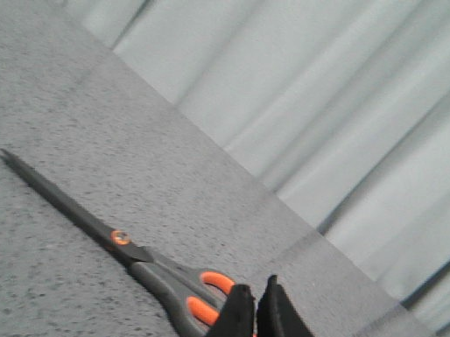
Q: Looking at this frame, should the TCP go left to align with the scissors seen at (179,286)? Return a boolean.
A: true
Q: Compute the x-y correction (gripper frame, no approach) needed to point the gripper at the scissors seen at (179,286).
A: left: 1.8 inches; down: 2.9 inches
